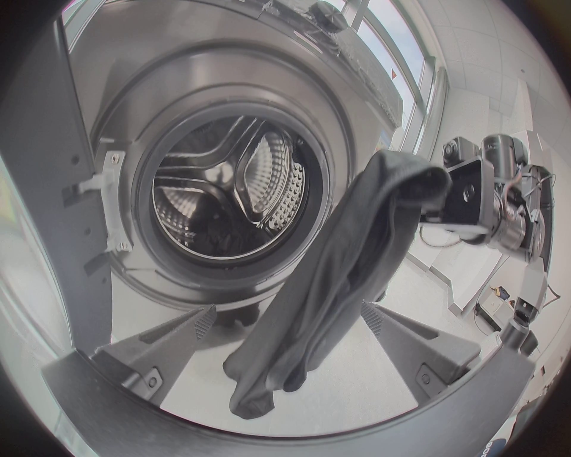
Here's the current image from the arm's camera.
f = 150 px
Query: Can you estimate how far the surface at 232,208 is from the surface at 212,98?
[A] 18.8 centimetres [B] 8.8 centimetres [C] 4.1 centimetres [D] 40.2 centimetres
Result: [D] 40.2 centimetres
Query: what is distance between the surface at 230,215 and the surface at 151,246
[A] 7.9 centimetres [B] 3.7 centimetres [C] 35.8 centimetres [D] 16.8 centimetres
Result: [C] 35.8 centimetres
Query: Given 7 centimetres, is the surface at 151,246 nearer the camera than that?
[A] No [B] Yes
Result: [A] No
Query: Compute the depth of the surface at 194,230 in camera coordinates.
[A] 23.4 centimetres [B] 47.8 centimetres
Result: [B] 47.8 centimetres
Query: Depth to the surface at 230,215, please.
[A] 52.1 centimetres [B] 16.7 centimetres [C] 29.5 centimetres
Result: [A] 52.1 centimetres
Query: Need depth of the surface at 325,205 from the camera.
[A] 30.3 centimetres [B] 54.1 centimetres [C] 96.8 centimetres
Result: [A] 30.3 centimetres
